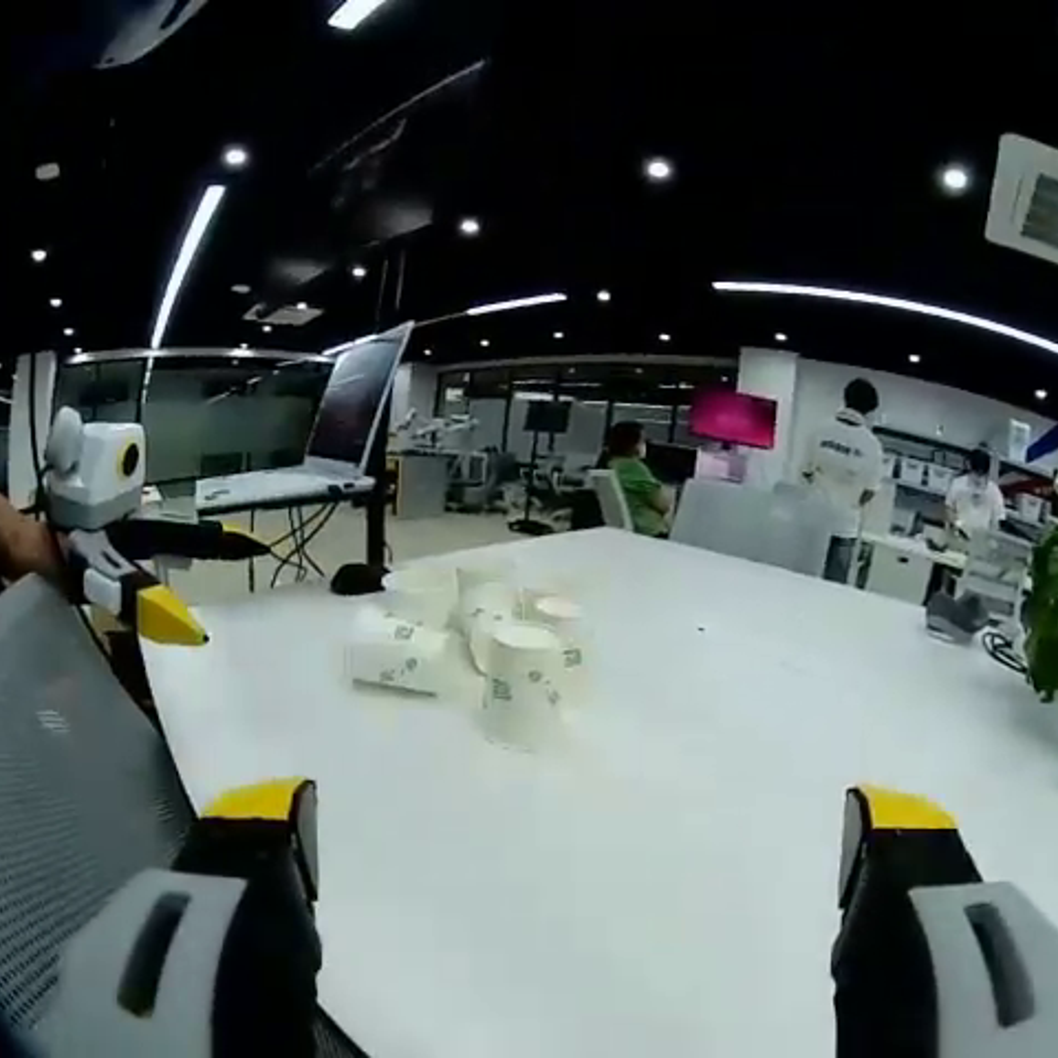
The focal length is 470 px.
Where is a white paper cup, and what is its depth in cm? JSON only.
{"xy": [523, 662], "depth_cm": 33.1}
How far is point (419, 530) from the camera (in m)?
4.30
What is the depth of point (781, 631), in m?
0.67
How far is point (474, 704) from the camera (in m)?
0.40
